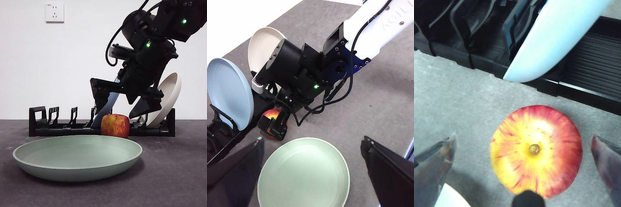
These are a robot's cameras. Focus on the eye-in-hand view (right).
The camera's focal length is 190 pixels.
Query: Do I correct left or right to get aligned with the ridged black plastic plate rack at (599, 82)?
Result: Hmm, right.
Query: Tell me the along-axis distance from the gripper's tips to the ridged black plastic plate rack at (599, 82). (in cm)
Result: 8.9 centimeters more.
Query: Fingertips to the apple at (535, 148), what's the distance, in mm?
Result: 9 millimeters.
